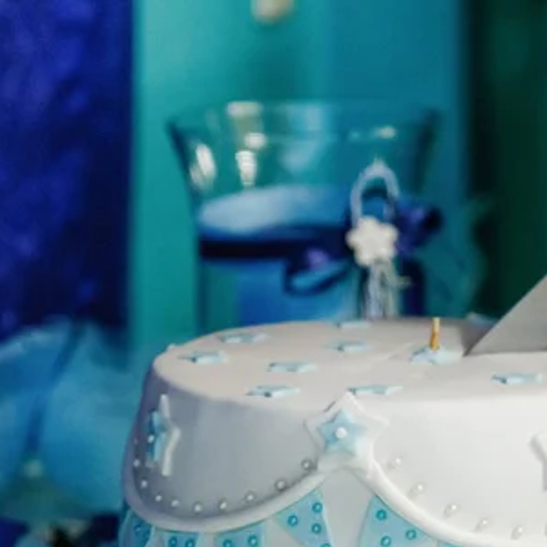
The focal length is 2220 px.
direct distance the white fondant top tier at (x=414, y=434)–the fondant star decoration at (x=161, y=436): 110 mm.
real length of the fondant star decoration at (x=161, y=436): 32 mm.
